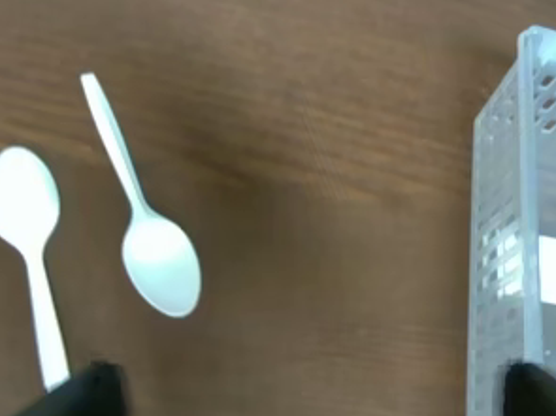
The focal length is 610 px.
distant one of the spot at x=423, y=119, the spot at x=0, y=379 ... The spot at x=423, y=119
depth to the spot at x=289, y=268 ... 36.3 cm
depth to the spot at x=164, y=369 ... 32.8 cm
depth reading for the spot at x=32, y=394 ... 31.2 cm
shallower of the spot at x=238, y=377 and the spot at x=313, y=17 ... The spot at x=238, y=377
the spot at x=32, y=394 → the spot at x=289, y=268 length ... 14.9 cm
